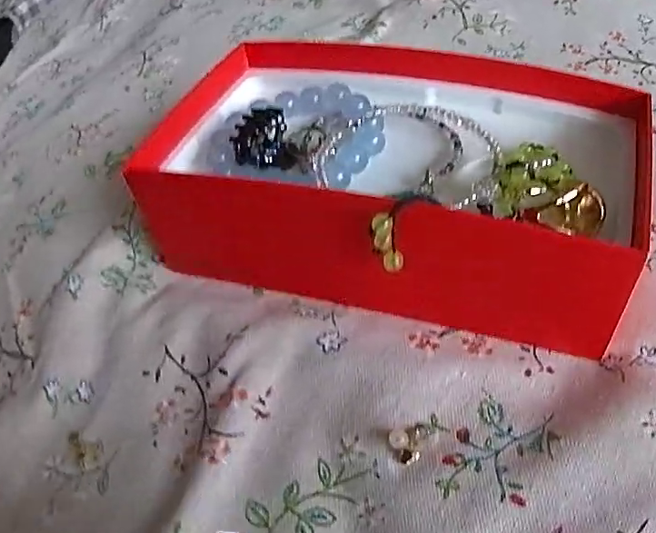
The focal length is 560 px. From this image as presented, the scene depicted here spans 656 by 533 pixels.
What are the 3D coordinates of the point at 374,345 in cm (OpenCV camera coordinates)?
(1.6, 2.7, 18.7)

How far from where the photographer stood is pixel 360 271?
0.186 metres

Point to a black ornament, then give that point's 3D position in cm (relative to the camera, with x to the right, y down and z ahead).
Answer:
[262, 138], at (-2.5, -4.7, 20.2)

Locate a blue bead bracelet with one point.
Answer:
[343, 132]

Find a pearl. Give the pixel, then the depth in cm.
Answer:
[403, 441], 16.1 cm

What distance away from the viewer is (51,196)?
282mm

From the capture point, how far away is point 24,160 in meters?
0.326

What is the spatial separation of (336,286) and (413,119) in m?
0.074

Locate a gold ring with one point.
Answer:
[575,211]

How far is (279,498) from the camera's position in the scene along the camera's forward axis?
0.521 feet

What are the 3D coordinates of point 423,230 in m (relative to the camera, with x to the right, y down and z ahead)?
(0.027, -0.011, 0.160)

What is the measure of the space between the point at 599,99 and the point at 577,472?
141mm

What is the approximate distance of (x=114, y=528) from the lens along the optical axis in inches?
6.36

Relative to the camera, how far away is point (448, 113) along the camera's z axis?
7.93 inches

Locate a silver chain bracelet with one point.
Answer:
(462, 132)

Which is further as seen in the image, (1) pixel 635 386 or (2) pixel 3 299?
(2) pixel 3 299

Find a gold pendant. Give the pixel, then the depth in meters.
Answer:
[389, 241], 0.160 meters

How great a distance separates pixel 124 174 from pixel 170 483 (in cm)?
10.8

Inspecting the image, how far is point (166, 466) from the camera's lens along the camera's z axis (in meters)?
0.173

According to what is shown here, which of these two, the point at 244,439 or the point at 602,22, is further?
the point at 602,22

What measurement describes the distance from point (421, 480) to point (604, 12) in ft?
1.000

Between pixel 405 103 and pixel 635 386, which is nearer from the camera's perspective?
pixel 635 386

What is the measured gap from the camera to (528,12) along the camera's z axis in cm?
31.2
